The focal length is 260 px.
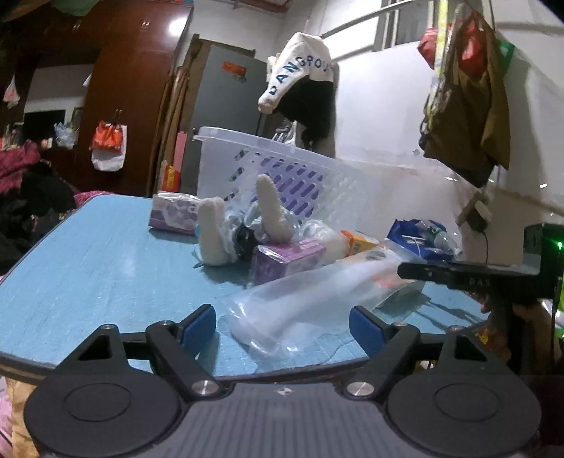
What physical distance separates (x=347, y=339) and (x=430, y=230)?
816mm

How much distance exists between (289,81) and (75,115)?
2.47 m

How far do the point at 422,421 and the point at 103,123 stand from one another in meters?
2.72

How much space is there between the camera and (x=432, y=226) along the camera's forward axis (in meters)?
0.83

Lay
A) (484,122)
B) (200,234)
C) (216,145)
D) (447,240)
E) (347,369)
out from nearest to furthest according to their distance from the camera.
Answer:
(347,369), (200,234), (216,145), (484,122), (447,240)

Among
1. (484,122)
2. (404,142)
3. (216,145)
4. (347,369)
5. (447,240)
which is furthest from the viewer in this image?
(404,142)

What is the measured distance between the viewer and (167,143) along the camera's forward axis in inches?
94.98

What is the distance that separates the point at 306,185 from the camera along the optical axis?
13.68 inches

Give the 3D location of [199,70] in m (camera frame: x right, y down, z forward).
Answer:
(-0.901, -1.970, 2.279)

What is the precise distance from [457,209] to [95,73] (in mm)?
2927

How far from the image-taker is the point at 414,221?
3.016 feet

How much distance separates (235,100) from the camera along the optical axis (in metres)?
2.53

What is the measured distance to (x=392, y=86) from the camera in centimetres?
103.7

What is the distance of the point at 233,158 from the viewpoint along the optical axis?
301mm

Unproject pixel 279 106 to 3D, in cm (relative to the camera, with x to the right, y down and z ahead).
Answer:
(-1.4, -80.7, 132.1)

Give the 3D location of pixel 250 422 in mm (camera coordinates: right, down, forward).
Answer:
(-7, 37, 48)

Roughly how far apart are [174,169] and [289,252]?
2.66m

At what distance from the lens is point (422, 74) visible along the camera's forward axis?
866 mm

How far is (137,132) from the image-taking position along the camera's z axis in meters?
2.00

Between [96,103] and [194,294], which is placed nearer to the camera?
[194,294]

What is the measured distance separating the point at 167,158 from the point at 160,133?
292mm

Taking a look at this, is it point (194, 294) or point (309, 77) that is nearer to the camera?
point (194, 294)

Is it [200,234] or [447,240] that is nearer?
[200,234]
